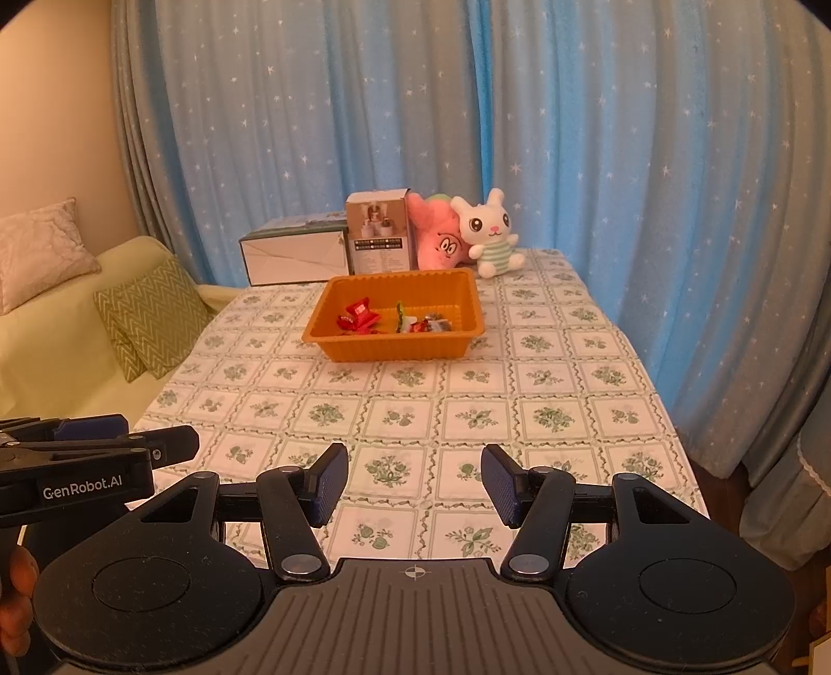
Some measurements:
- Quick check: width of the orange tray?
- About 27.1 cm, judging by the image.
